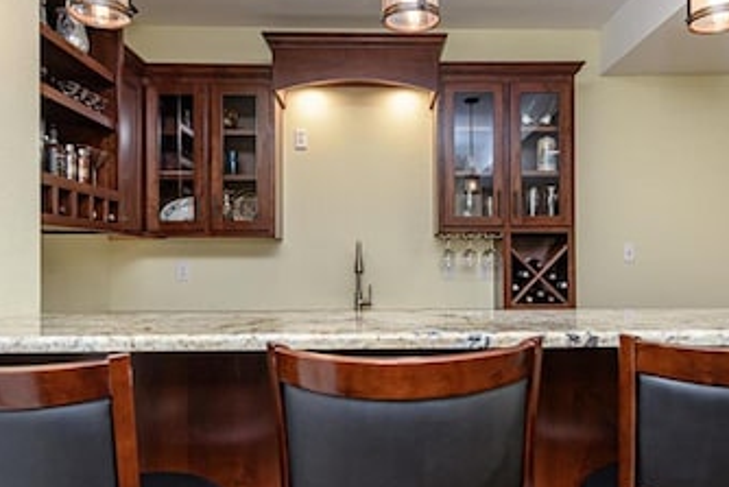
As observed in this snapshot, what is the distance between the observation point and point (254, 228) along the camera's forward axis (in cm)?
327

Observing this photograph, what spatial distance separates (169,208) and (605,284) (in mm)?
2652

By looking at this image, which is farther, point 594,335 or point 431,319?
point 431,319

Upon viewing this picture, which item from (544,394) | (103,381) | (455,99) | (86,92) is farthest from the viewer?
(455,99)

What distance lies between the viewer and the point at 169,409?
1.31 meters

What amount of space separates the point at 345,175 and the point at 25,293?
2234 mm

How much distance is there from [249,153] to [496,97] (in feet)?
4.73

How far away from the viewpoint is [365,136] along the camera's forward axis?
11.7 feet

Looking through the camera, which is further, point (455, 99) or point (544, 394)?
point (455, 99)

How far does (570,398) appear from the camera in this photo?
1.35 meters

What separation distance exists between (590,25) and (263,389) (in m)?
3.20

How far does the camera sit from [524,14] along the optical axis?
11.2 ft

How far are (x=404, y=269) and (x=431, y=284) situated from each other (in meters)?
0.18

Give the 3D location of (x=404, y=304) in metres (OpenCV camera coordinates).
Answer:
(0.24, 0.38, 3.57)

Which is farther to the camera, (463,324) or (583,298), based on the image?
(583,298)

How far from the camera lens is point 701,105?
3.70m

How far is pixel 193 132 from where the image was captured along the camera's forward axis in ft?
10.7

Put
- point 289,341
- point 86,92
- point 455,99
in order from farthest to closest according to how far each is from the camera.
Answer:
point 455,99 > point 86,92 > point 289,341

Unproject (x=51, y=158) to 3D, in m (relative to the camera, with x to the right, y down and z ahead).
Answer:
(-1.18, -0.32, 2.15)

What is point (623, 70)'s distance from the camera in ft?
11.7

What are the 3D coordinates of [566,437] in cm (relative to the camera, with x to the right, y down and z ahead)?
(46, 45, 135)

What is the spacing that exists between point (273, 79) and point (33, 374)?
266cm

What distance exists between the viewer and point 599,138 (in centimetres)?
365
